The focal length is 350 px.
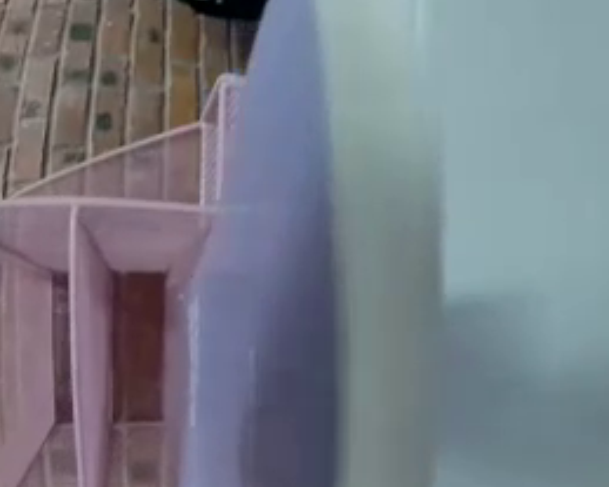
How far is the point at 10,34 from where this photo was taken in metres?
0.456

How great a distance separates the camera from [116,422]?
401mm

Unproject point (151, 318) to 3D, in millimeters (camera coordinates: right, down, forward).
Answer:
(-213, 102, 463)

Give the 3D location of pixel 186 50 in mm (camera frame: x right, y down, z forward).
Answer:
(-185, -349, 596)

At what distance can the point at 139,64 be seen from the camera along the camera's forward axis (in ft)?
1.799

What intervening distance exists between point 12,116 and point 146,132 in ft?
0.703

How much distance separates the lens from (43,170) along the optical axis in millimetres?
435

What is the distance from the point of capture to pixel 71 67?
1.616 ft

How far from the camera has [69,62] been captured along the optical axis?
1.616 ft

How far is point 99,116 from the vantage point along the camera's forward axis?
495mm

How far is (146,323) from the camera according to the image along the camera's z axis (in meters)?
0.458

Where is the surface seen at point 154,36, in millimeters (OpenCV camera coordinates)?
(-237, -379, 575)

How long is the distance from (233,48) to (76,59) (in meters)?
0.278

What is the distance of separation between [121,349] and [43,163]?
0.305 meters

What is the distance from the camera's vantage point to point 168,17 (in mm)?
598
